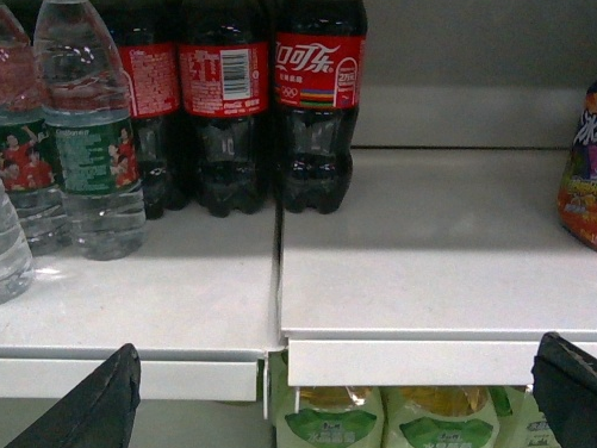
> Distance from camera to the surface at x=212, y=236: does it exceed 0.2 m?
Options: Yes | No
Yes
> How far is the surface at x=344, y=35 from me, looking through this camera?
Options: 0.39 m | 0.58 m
0.39 m
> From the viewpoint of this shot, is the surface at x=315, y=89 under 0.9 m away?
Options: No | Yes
Yes
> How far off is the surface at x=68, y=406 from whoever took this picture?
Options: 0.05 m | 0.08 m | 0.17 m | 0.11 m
0.08 m
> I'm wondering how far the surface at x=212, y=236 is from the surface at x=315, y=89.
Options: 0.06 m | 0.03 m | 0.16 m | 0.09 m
0.16 m
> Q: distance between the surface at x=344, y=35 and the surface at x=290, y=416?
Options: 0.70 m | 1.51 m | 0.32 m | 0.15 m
0.32 m
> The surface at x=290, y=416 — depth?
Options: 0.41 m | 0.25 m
0.41 m
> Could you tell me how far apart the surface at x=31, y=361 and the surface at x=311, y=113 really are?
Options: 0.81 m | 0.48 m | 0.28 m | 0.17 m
0.28 m
